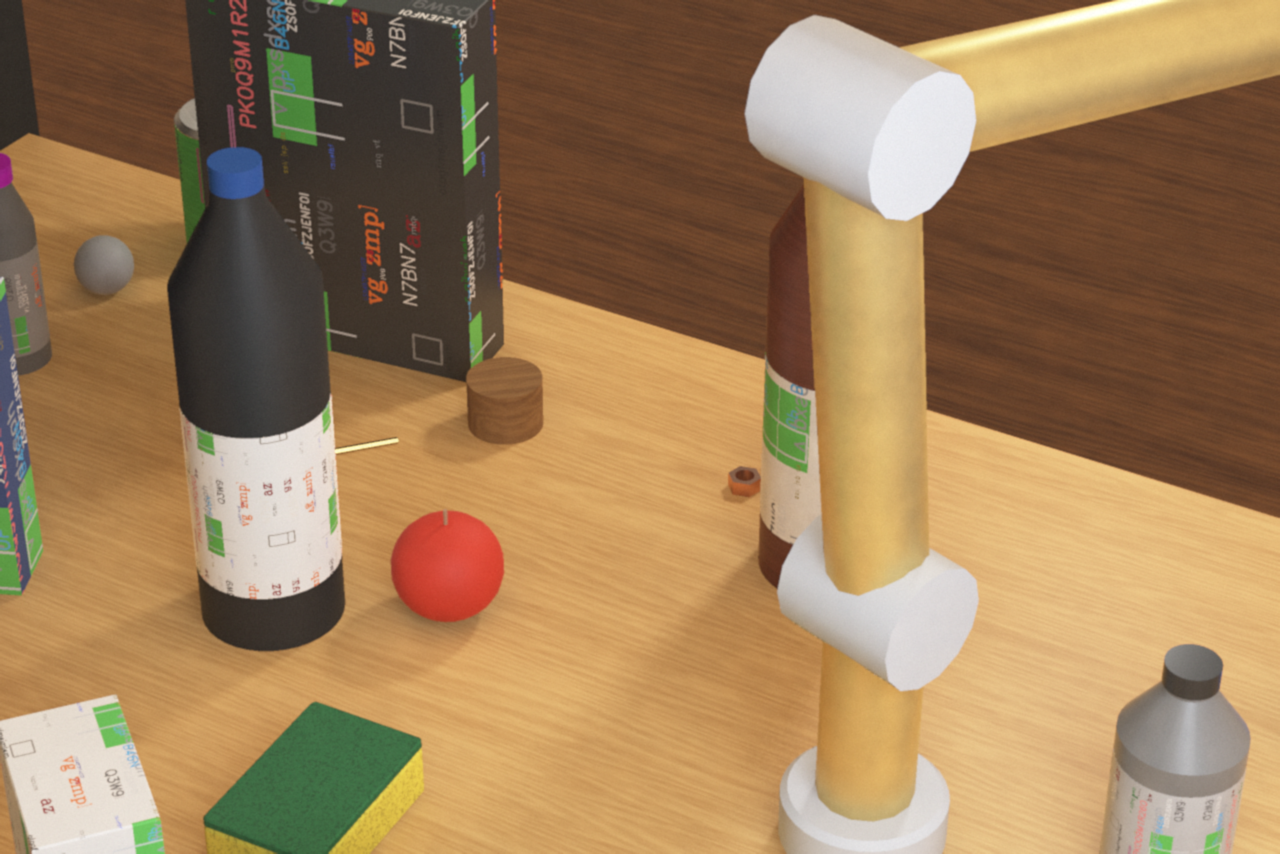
In this image, the depth of the nut located at (x=744, y=481) is roughly 5.9 feet.
In this image, the depth of the spot at (x=889, y=331) is roughly 4.3 feet.
In this image, the depth of the bottle located at (x=256, y=418) is roughly 5.1 feet.
In this image, the depth of the spot at (x=677, y=213) is roughly 12.8 feet.
In this image, the depth of the spot at (x=791, y=398) is roughly 5.3 feet.
